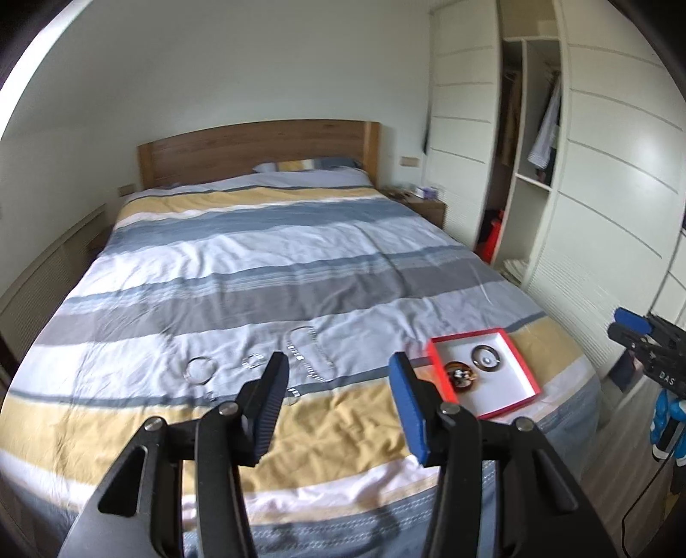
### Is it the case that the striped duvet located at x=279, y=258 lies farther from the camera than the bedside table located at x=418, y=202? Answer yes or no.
No.

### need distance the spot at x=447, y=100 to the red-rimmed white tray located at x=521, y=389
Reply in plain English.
The estimated distance from the red-rimmed white tray located at x=521, y=389 to the spot at x=447, y=100 is 2.09 m.

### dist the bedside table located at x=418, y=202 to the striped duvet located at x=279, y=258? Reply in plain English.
The distance from the bedside table located at x=418, y=202 to the striped duvet located at x=279, y=258 is 1.40 m.

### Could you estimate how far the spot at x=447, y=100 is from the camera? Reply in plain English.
The camera's distance to the spot at x=447, y=100 comes out to 1.56 m.

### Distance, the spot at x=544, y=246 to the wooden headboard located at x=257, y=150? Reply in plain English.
The estimated distance from the wooden headboard located at x=257, y=150 to the spot at x=544, y=246 is 1.94 m.

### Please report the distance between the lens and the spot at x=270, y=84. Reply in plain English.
The z-distance from the camera to the spot at x=270, y=84 is 1.42 m.

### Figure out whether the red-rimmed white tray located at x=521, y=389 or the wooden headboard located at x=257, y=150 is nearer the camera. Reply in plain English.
Between the wooden headboard located at x=257, y=150 and the red-rimmed white tray located at x=521, y=389, the one closer to the camera is the red-rimmed white tray.

